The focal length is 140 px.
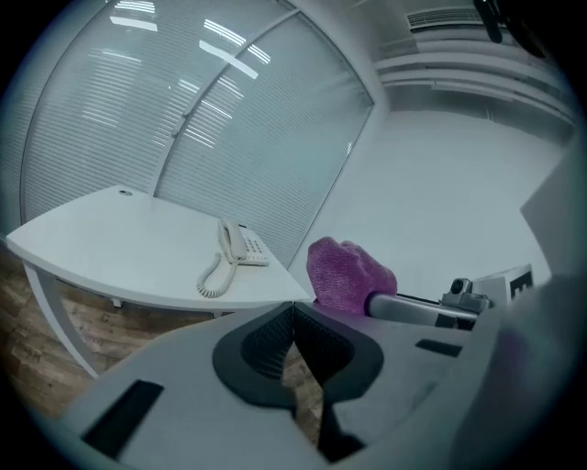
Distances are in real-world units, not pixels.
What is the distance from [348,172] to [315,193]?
402mm

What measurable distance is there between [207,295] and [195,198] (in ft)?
2.091

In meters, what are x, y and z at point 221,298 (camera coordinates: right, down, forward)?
(-0.156, 0.139, 0.258)

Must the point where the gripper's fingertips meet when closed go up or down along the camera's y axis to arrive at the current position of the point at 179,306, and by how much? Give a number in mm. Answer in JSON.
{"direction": "down", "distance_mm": 83}

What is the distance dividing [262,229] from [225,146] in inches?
22.48

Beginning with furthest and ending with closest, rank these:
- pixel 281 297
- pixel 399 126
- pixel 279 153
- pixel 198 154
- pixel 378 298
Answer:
1. pixel 399 126
2. pixel 279 153
3. pixel 198 154
4. pixel 281 297
5. pixel 378 298

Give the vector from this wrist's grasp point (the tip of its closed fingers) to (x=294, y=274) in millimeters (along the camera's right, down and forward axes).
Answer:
(-10, 317, 1126)

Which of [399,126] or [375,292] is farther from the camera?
[399,126]

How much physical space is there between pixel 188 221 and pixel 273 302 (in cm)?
47.8

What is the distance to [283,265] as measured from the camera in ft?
4.017

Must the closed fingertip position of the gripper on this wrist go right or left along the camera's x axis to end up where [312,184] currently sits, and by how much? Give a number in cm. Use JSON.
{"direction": "right", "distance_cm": 12.6}

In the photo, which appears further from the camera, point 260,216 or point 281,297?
point 260,216

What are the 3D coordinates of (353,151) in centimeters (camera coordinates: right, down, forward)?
(52.8, -74.8, 109.1)

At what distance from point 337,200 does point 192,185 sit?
110.6cm

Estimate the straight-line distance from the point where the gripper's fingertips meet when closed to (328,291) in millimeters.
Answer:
23

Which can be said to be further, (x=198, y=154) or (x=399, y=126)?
(x=399, y=126)

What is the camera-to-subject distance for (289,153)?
836 millimetres

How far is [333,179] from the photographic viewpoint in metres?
1.129

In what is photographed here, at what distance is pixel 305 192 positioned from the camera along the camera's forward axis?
1032 mm

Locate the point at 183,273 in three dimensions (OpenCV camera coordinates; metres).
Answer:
(-0.250, 0.089, 0.256)

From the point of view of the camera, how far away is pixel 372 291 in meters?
0.111

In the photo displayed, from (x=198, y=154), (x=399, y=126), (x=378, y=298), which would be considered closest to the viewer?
(x=378, y=298)

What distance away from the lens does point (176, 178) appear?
21.90 inches

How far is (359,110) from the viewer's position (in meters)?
0.958

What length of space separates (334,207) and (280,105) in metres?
0.898

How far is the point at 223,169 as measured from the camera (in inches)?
26.48

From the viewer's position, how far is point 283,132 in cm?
75.4
